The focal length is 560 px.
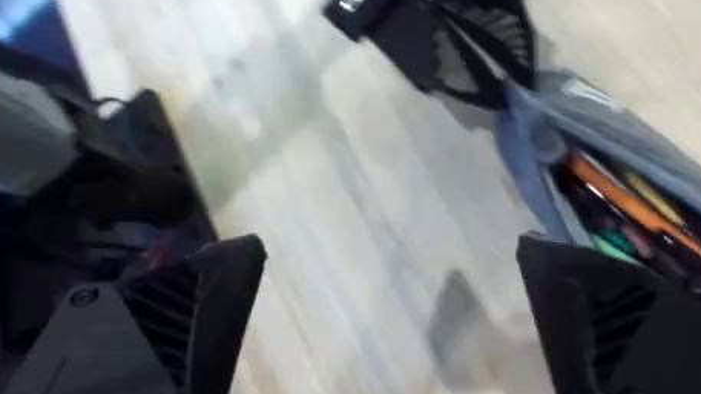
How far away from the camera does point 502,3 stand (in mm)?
325

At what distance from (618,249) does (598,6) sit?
0.589 ft

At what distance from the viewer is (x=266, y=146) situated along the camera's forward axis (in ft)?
1.659

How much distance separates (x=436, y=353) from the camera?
0.419 meters

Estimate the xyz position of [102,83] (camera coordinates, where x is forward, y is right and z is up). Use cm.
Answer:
(59.9, -25.5, 11.7)

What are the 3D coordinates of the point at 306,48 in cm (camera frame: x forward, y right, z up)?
(50.0, -3.8, 13.1)

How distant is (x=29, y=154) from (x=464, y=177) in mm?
294

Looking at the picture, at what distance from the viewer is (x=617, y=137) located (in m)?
0.298

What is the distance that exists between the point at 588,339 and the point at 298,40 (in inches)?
16.86

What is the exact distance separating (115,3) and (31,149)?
0.297 metres

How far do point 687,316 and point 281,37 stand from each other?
448 mm

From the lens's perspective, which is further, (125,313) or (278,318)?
(278,318)

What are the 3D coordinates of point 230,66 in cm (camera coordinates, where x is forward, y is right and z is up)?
(53.2, -11.0, 12.1)

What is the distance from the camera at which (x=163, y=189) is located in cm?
49.5

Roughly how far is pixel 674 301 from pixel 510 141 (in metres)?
0.238

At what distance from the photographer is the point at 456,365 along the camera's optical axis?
0.412m

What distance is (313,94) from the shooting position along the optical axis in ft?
1.611

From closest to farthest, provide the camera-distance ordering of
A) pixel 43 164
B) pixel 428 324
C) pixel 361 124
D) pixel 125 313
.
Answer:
pixel 125 313 → pixel 43 164 → pixel 428 324 → pixel 361 124

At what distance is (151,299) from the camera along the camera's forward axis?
15.1 cm

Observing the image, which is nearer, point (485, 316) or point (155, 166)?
point (485, 316)

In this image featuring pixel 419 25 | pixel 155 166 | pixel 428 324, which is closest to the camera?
pixel 419 25

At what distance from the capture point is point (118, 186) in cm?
44.2

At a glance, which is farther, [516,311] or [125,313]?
[516,311]
